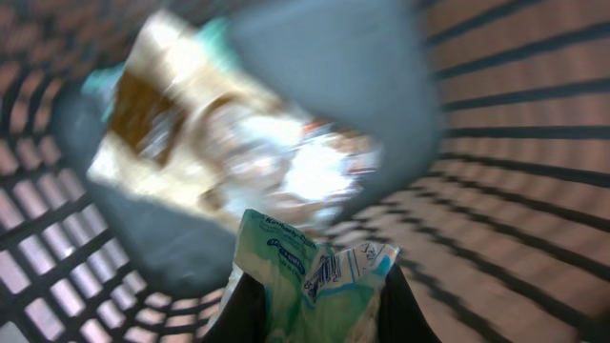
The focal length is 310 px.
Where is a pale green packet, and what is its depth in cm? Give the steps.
Pixel: (322, 284)
Edge pixels: (243, 271), (378, 306)
Apparent size = sqrt((378 - 243)^2 + (306 - 271)^2) = 139 px
Real size: about 3.5 cm
Distance from the camera = focal length * real size / apparent size = 310 * 3.5 / 139 = 7.8 cm
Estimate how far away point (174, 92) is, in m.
0.25
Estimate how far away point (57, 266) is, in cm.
21.2
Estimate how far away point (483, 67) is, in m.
0.27
